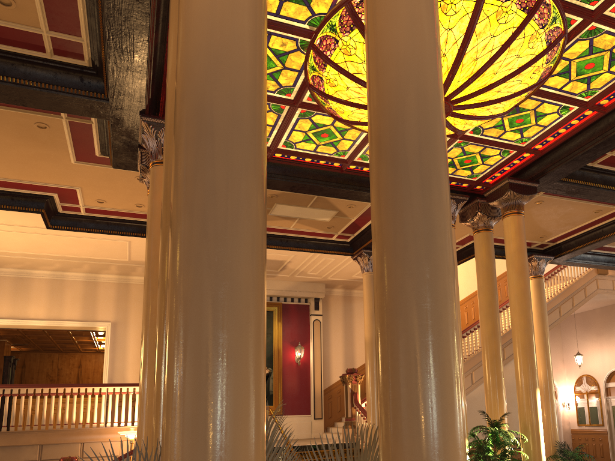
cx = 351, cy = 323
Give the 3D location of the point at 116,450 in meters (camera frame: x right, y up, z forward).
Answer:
(-4.70, -2.59, 10.64)

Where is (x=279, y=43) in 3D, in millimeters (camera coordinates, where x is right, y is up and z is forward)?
(-803, 3083, 5746)

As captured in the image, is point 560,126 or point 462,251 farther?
point 462,251

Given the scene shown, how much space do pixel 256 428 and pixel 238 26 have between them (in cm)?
149

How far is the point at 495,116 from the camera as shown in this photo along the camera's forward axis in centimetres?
665

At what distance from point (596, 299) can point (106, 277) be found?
15.5 m

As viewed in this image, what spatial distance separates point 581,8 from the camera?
17.7 ft

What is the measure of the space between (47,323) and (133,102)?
9745mm

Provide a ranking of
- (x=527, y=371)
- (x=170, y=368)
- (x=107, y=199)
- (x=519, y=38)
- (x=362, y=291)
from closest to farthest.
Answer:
(x=170, y=368), (x=519, y=38), (x=527, y=371), (x=107, y=199), (x=362, y=291)

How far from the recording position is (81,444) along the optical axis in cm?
1043

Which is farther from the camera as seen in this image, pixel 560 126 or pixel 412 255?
pixel 560 126

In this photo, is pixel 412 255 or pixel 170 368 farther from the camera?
pixel 412 255

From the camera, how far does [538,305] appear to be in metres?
12.9

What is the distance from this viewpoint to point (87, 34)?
5518 millimetres

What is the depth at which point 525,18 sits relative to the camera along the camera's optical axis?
5168 millimetres

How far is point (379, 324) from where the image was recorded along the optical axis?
215cm

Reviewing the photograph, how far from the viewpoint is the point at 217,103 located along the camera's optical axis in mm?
1870

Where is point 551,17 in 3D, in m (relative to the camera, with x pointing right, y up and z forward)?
(2.02, 3.11, 5.31)

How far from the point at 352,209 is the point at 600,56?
17.3 ft

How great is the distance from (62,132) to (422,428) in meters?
7.57

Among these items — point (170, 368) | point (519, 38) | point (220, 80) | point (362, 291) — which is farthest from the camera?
point (362, 291)

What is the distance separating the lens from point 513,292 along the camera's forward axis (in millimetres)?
8557

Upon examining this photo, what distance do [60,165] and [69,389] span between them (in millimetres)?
4527
